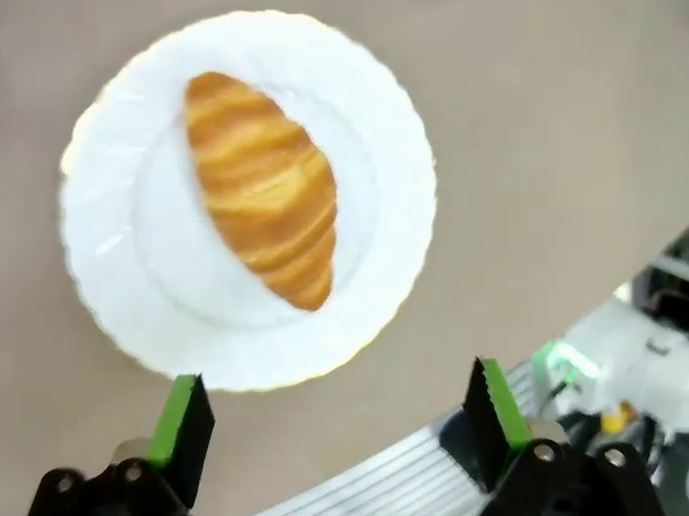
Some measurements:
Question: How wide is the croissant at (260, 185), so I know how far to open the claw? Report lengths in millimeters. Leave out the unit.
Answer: 67

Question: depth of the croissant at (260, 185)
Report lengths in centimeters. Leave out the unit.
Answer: 22.1

